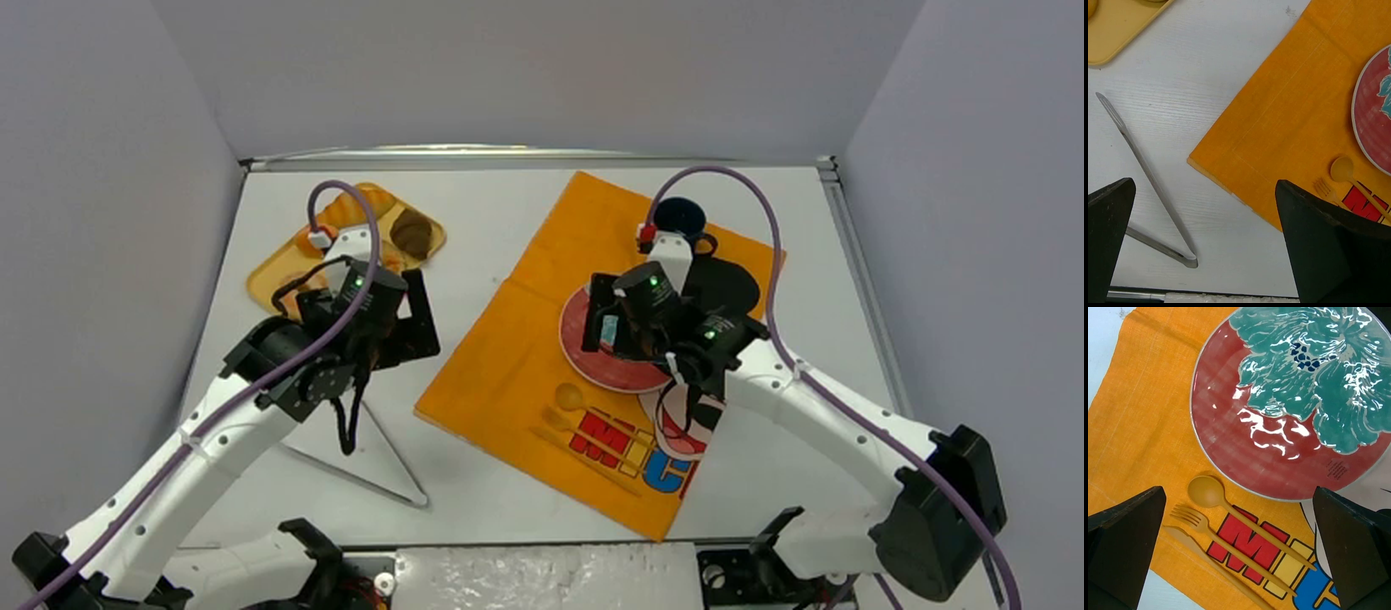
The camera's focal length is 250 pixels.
<question>Estimate how far the yellow tray at pixel (1109, 40) sits to the left or right of the gripper tips. [mm]</question>
<answer>Roughly 139 millimeters left for the yellow tray at pixel (1109, 40).</answer>
<question>how far is the yellow tray at pixel (1109, 40) in front of gripper along the direction its pointing
[mm]</question>
<answer>About 253 millimeters along the axis.</answer>
